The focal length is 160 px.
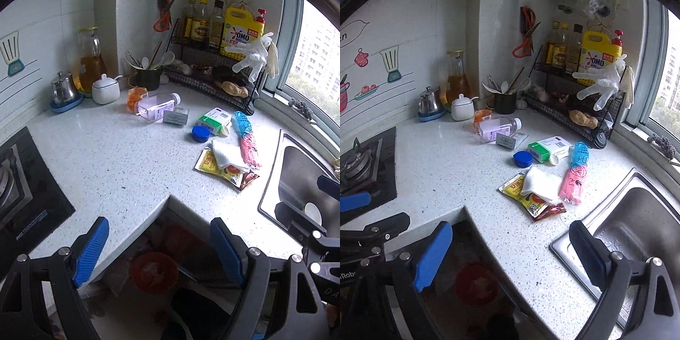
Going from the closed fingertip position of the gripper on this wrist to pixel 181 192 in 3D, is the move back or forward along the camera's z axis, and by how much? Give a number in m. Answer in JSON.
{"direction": "forward", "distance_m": 0.162}

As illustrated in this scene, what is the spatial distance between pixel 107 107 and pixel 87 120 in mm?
84

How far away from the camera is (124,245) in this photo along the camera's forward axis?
24.0 cm

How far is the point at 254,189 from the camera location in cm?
31.0

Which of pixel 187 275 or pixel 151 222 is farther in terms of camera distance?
pixel 187 275

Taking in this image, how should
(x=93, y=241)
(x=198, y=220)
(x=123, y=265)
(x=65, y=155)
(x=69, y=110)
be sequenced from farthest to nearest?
(x=123, y=265), (x=69, y=110), (x=65, y=155), (x=198, y=220), (x=93, y=241)

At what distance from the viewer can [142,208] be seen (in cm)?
26.3

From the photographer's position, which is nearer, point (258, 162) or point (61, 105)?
point (258, 162)

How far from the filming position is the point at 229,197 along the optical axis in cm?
29.4

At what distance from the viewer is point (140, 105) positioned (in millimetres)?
391

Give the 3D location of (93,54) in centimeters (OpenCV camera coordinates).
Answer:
(-25.7, -41.3, 40.6)

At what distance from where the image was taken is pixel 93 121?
1.333 feet

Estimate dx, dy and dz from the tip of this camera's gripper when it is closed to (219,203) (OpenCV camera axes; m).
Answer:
(0.103, 0.023, 0.154)

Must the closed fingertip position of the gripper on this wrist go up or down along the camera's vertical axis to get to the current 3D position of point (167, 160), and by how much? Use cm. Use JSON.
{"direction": "up", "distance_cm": 5.9}

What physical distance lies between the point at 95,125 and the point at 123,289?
0.93 meters

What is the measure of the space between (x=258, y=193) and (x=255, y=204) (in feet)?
0.10

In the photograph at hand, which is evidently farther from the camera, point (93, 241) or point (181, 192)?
point (181, 192)

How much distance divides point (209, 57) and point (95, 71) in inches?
18.86

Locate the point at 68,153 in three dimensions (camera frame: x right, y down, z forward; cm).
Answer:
(-24.0, -4.1, 32.2)

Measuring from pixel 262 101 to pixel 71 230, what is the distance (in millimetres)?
766

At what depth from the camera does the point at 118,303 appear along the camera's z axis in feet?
2.23

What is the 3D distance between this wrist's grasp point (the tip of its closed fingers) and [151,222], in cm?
16.5

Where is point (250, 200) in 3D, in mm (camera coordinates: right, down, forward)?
(166, 60, 293)

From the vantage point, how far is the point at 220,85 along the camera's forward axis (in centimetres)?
51.2

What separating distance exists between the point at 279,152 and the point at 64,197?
567 mm

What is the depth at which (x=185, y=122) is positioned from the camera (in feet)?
1.32

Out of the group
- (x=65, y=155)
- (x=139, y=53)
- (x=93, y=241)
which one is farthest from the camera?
(x=139, y=53)
